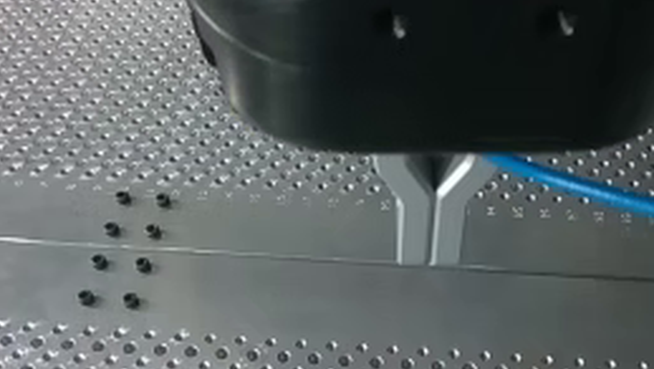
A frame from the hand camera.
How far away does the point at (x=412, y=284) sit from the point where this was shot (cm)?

52.7 cm.

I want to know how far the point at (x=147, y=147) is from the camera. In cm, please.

62.4 cm.

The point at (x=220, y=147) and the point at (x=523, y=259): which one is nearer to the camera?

The point at (x=523, y=259).

